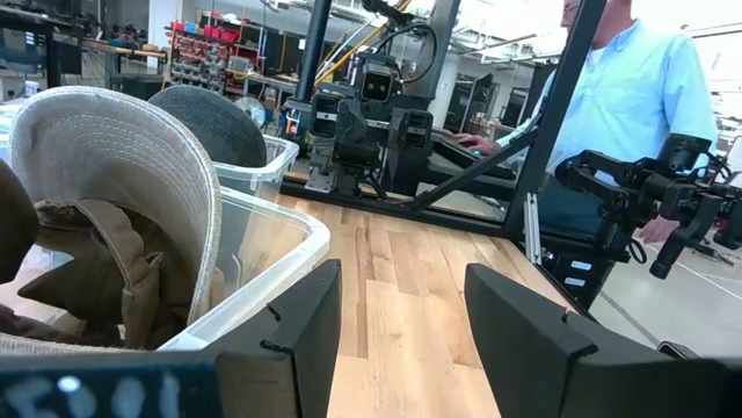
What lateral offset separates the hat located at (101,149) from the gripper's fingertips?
Probably 0.162 m to the left.
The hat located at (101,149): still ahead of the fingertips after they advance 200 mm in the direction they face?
Nope
